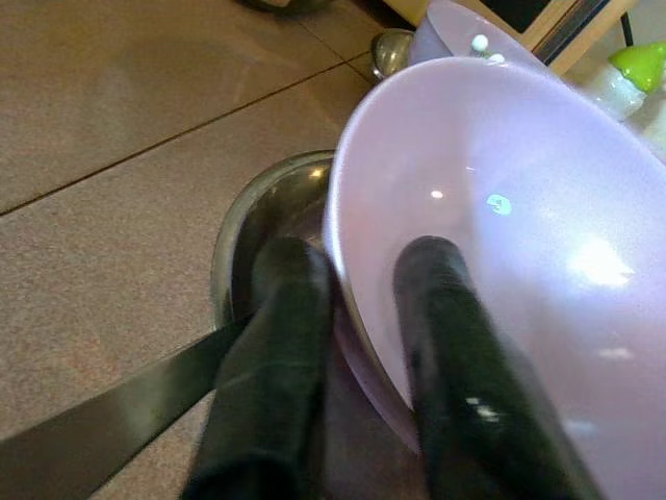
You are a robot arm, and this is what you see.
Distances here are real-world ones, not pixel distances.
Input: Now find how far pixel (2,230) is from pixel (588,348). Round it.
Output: about 20 cm
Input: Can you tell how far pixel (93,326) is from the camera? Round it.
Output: about 12 cm
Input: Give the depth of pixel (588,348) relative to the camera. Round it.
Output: about 16 cm
